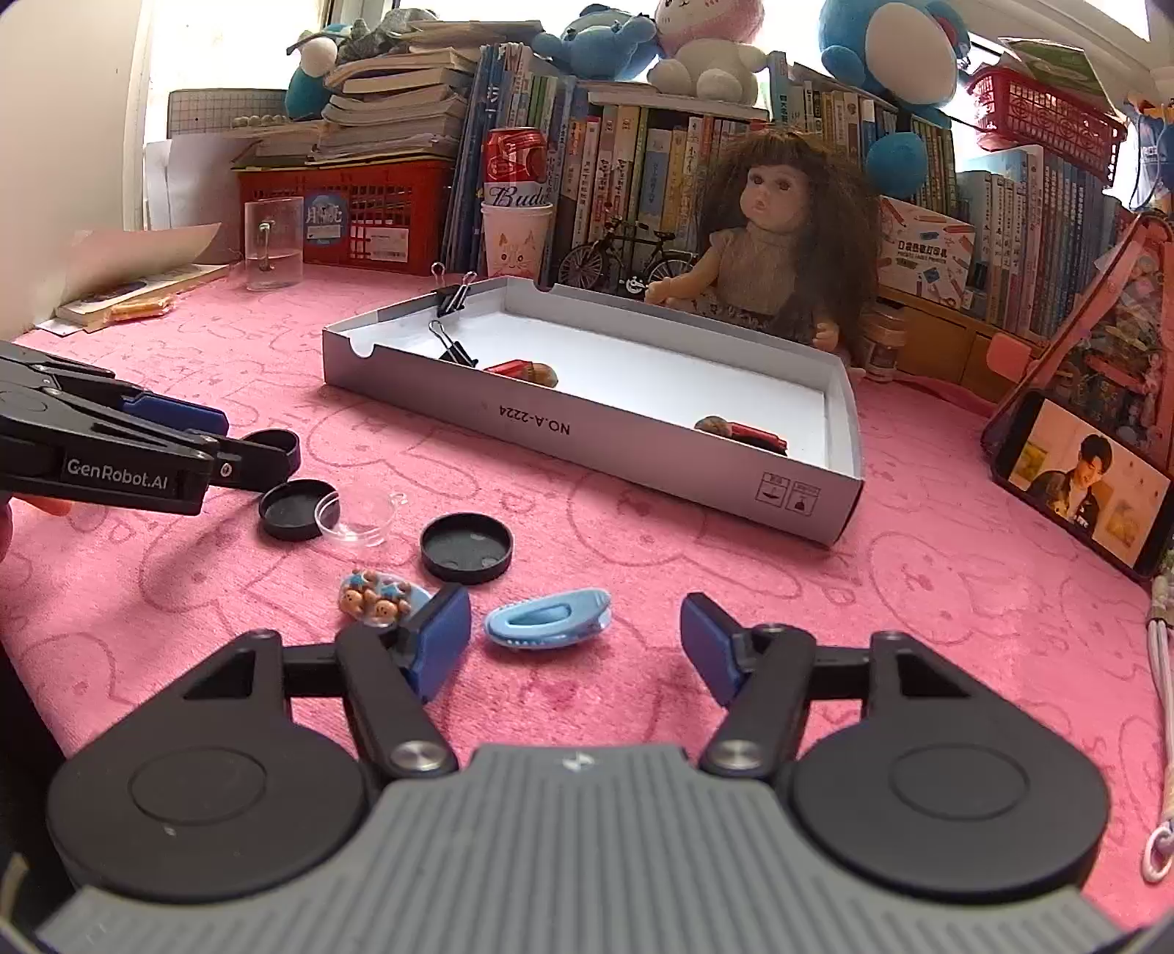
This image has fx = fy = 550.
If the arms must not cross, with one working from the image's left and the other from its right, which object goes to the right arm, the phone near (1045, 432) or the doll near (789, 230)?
the phone

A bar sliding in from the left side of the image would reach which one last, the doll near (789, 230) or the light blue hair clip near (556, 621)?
the doll

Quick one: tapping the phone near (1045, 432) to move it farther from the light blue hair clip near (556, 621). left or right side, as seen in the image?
left

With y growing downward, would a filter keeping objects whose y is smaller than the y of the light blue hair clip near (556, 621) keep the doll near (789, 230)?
yes

